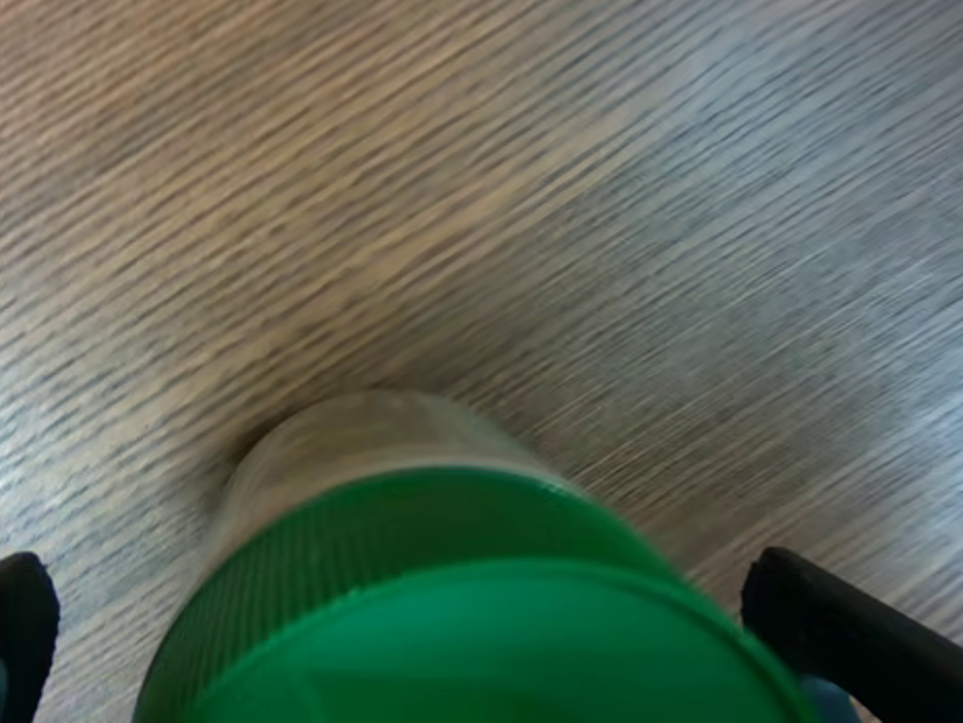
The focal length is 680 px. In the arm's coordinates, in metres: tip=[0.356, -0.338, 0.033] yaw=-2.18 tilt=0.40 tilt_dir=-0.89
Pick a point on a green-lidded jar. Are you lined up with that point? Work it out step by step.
Green-lidded jar: pixel (427, 591)
Going straight down, the gripper lands at: (374, 500)
Error right in the picture ≈ -0.002 m
Error up in the picture ≈ 0.018 m (measured parallel to the ground, though from here the point appears below the landing spot)
Picture right, in the arm's axes = (cos(yaw), sin(yaw)) = (cos(-2.18), sin(-2.18)) = (-0.572, -0.820)
Picture up, in the arm's axes = (-sin(yaw), cos(yaw)) = (0.820, -0.572)
Move = error right × picture right + error up × picture up = -0.002 × (-0.572, -0.820) + 0.018 × (0.820, -0.572) = (0.016, -0.009) m
New position = tip + move = (0.356, -0.338) + (0.016, -0.009) = (0.372, -0.347) m
Distance to move = √(0.016² + (-0.009)²) = 0.018 m
Lined up (within 0.02 m)? 0.018 < 0.02, so yes
